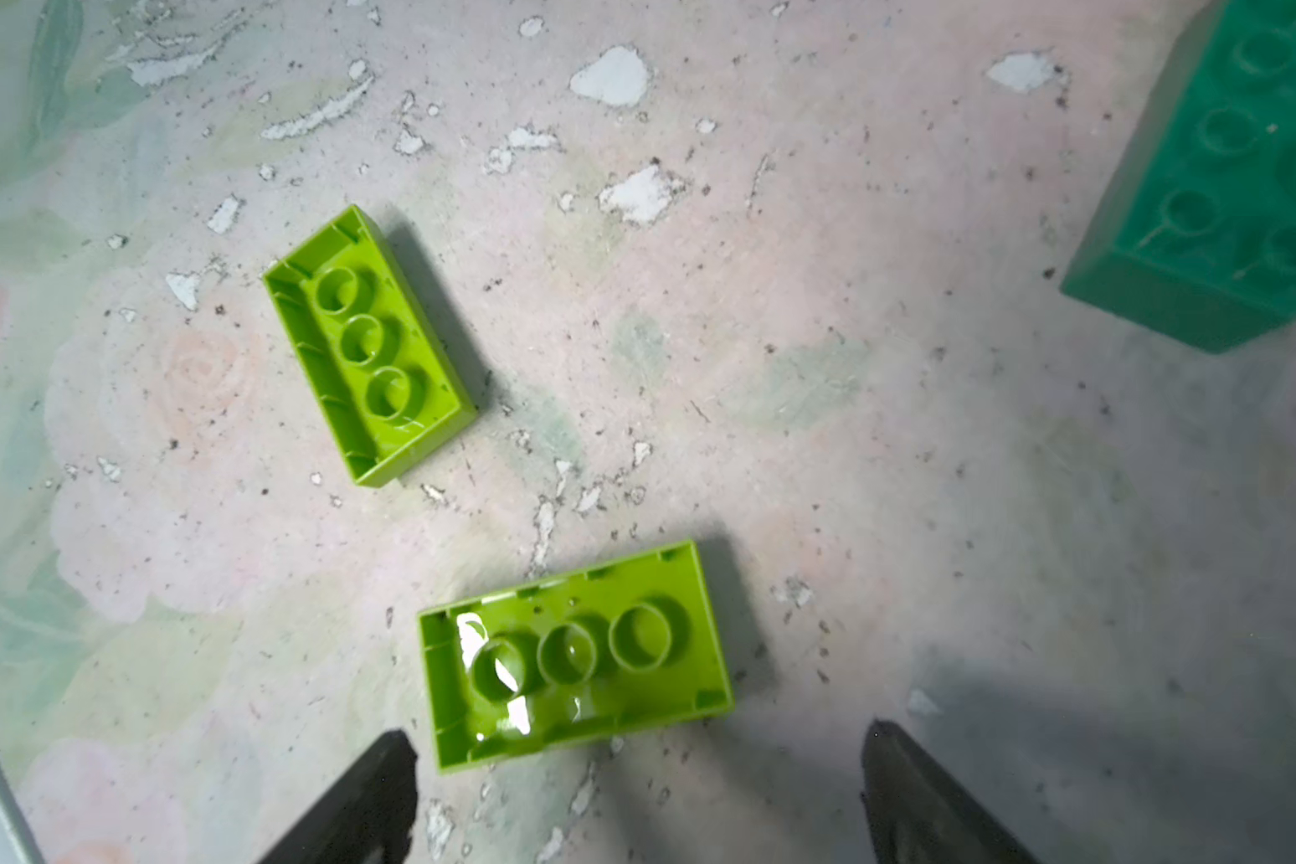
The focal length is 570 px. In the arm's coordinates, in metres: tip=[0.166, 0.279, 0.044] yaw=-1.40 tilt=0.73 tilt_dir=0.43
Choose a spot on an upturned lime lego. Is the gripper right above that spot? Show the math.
Upturned lime lego: at (575, 657)
Where the gripper would land: (647, 726)
Gap right in the picture ≈ -0.016 m
Gap up in the picture ≈ 0.011 m
Picture right, in the arm's axes = (cos(yaw), sin(yaw)) = (cos(-1.40), sin(-1.40)) = (0.170, -0.985)
Picture up, in the arm's axes = (-sin(yaw), cos(yaw)) = (0.985, 0.170)
Move = gap right × picture right + gap up × picture up = -0.016 × (0.170, -0.985) + 0.011 × (0.985, 0.170) = (0.008, 0.018) m
New position = tip + move = (0.166, 0.279) + (0.008, 0.018) = (0.174, 0.297) m
Length of the move = √(0.008² + 0.018²) = 0.01970 m
Lined up (within 0.02 m)? 0.01970 < 0.02, so yes
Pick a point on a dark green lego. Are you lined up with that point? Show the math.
Dark green lego: at (1249, 160)
Where the gripper would land: (647, 726)
Gap right in the picture ≈ 0.114 m
Gap up in the picture ≈ 0.096 m
Picture right, in the arm's axes = (cos(yaw), sin(yaw)) = (cos(-1.40), sin(-1.40)) = (0.170, -0.985)
Picture up, in the arm's axes = (-sin(yaw), cos(yaw)) = (0.985, 0.170)
Move = gap right × picture right + gap up × picture up = 0.114 × (0.170, -0.985) + 0.096 × (0.985, 0.170) = (0.114, -0.096) m
New position = tip + move = (0.166, 0.279) + (0.114, -0.096) = (0.280, 0.183) m
Length of the move = √(0.114² + (-0.096)²) = 0.149 m
Lined up (within 0.02 m)? 0.149 ≥ 0.02, so no
